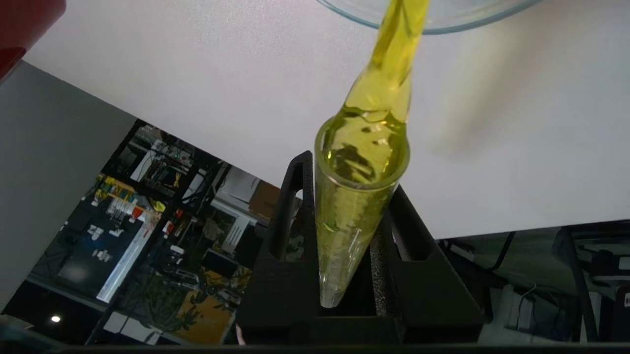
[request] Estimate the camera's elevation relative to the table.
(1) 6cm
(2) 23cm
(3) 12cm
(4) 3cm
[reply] 3
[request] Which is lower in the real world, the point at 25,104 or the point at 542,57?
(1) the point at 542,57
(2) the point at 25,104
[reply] 1
